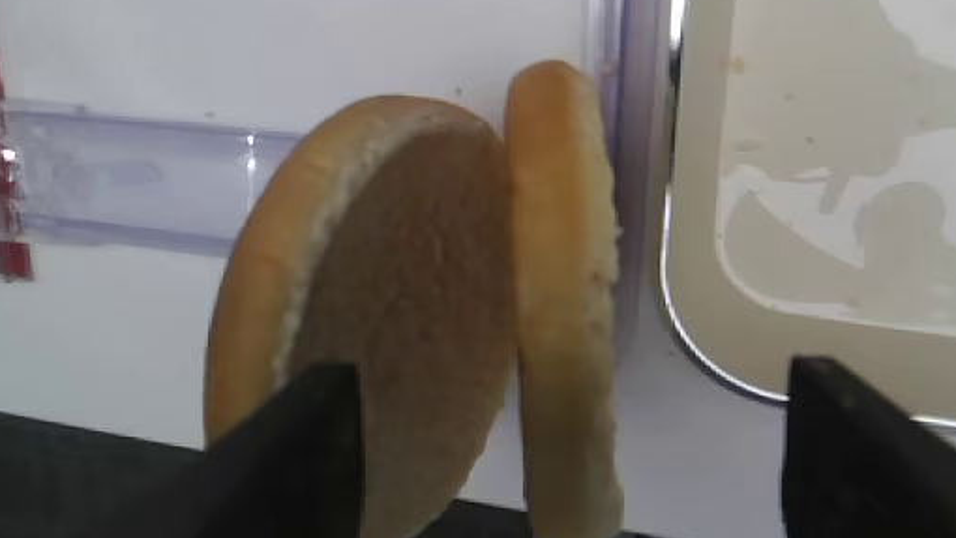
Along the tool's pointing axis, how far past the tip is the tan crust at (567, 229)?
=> 2.2 centimeters
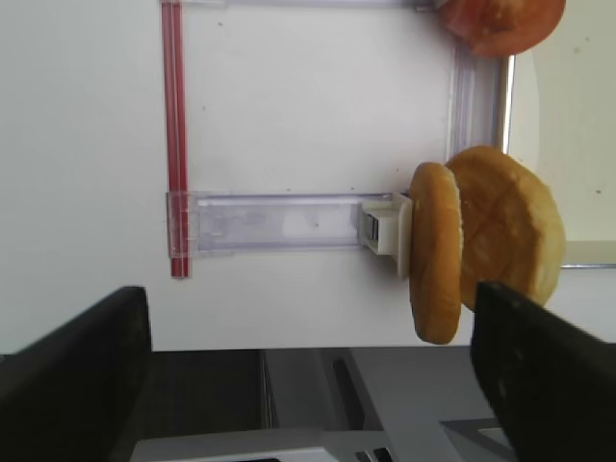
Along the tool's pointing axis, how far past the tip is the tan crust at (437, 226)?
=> 8.1 centimeters
